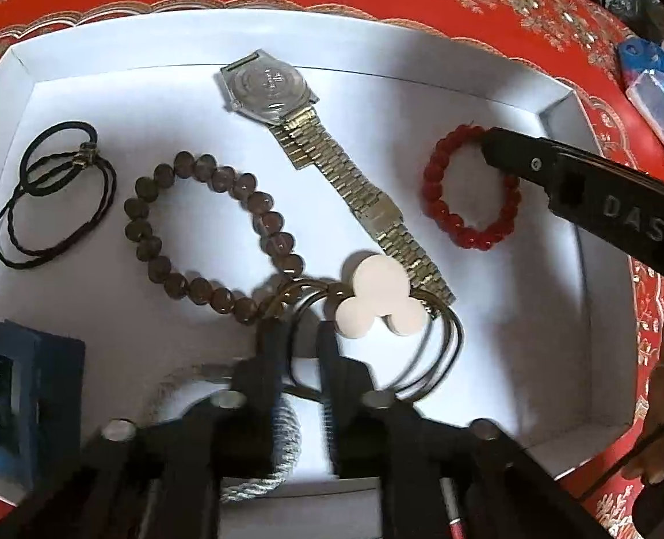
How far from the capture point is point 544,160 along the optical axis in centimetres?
12.0

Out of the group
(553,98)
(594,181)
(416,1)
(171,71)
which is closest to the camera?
(594,181)

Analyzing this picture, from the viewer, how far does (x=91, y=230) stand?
0.122m

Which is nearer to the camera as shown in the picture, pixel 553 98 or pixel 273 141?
pixel 273 141

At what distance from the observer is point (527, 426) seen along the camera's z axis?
0.488ft

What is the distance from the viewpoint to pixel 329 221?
0.477 feet

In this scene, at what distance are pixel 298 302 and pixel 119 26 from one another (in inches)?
6.07

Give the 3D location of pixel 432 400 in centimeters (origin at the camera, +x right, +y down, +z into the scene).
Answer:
(4.3, 5.6, 14.0)

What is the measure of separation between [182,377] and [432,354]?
101mm

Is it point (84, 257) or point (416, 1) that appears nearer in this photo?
point (84, 257)

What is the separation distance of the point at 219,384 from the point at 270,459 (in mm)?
56

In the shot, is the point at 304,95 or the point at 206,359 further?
the point at 304,95

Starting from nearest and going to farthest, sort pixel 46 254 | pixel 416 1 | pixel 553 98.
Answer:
pixel 46 254
pixel 553 98
pixel 416 1

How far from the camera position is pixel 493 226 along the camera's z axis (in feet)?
0.519

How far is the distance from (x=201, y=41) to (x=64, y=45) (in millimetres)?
75

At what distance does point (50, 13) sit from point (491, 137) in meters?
0.297

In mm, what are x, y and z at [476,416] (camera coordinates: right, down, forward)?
(67, 67, 143)

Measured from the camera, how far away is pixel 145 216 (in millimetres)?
127

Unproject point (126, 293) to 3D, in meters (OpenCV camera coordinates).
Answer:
(-0.079, 0.010, 0.121)

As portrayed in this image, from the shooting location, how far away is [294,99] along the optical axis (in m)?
0.145

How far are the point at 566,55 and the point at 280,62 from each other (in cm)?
29.1

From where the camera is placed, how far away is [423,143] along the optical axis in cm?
16.6

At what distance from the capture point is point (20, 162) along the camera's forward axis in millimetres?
118
